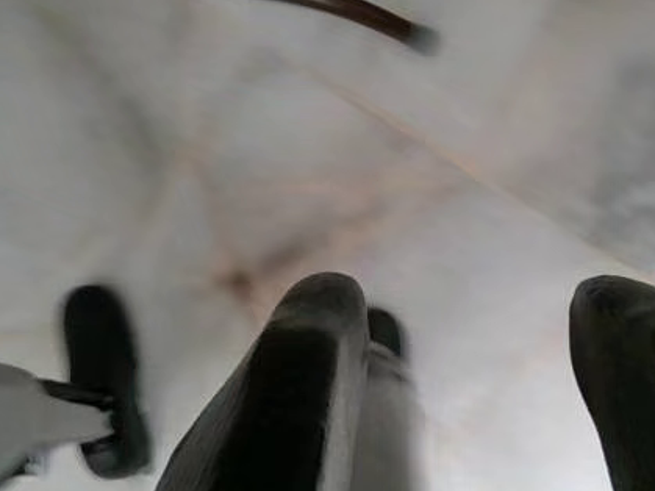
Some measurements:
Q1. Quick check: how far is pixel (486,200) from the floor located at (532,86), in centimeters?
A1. Approx. 12.5 cm

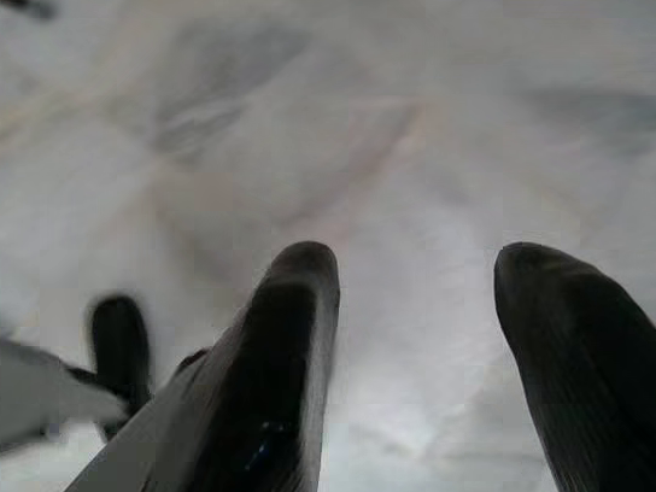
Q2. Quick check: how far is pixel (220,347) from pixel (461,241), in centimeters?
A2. Approx. 58.5 cm

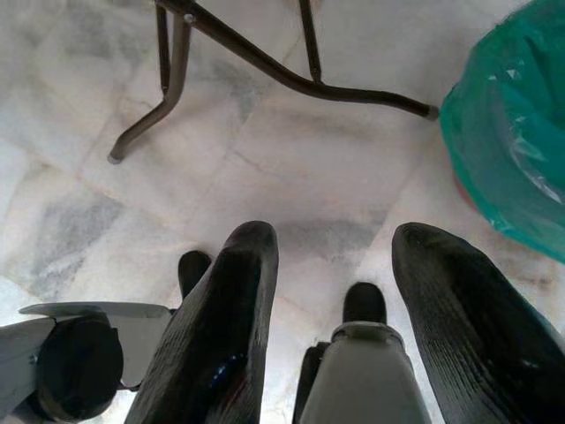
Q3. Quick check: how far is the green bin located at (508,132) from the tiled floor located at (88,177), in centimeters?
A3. Approx. 74.9 cm

